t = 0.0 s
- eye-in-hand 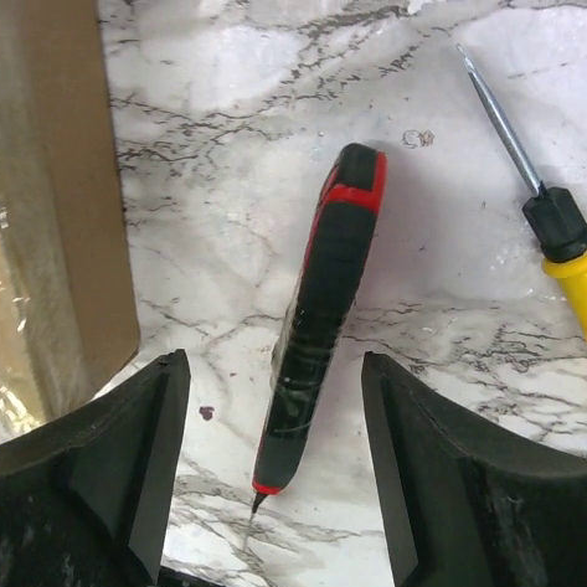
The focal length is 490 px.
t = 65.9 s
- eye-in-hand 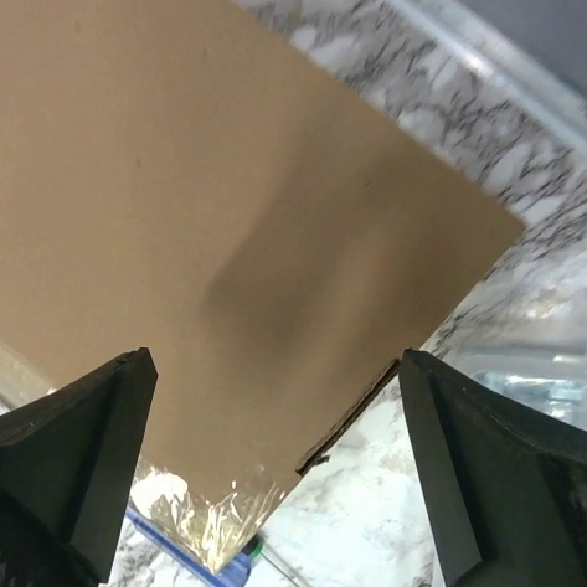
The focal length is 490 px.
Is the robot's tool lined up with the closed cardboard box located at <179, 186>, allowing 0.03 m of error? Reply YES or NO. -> NO
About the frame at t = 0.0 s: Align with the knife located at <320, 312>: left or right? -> right
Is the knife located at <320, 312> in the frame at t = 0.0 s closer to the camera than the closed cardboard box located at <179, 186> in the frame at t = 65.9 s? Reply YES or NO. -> YES
